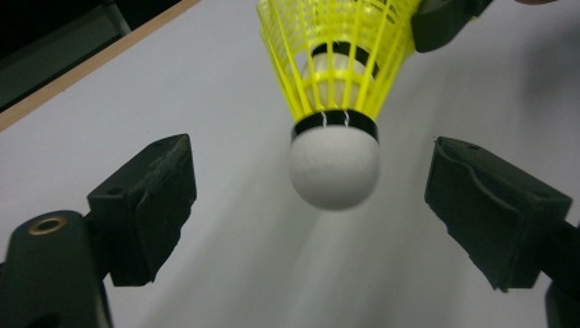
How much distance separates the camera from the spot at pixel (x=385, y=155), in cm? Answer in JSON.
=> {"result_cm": 19.0}
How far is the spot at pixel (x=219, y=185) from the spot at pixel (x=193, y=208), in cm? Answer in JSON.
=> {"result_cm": 2.2}
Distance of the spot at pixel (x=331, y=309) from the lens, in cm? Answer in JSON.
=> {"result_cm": 13.5}
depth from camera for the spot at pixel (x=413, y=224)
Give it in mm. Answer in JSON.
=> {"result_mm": 155}
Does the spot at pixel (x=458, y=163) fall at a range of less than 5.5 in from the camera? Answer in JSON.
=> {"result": true}
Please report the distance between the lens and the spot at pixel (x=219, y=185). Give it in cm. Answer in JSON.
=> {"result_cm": 19.8}
